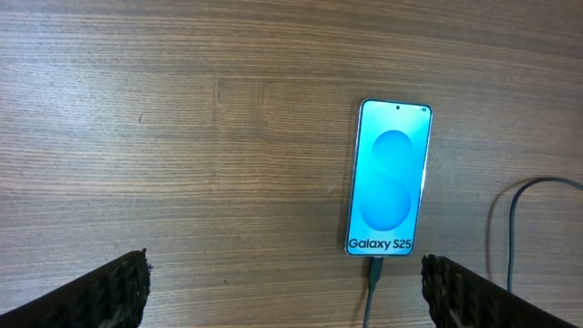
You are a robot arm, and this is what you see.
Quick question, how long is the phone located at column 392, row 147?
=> about 14.3 cm
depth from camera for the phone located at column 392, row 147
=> about 26.8 cm
